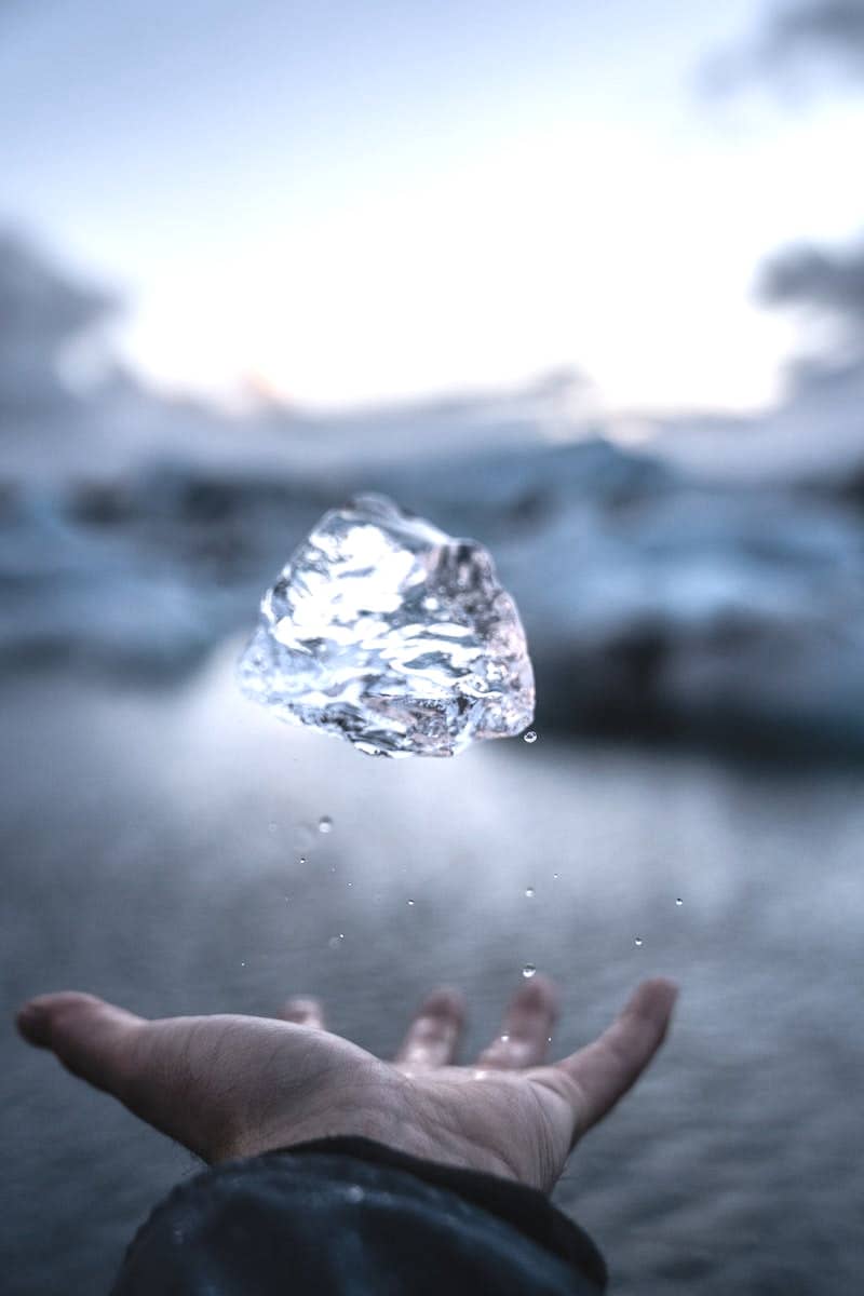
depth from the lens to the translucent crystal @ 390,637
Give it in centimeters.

39.7

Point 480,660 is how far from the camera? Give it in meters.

0.400

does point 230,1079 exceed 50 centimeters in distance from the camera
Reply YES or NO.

NO

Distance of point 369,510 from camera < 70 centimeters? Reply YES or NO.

YES

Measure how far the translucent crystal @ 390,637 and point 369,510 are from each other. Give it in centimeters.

4.3

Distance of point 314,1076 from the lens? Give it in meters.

0.317

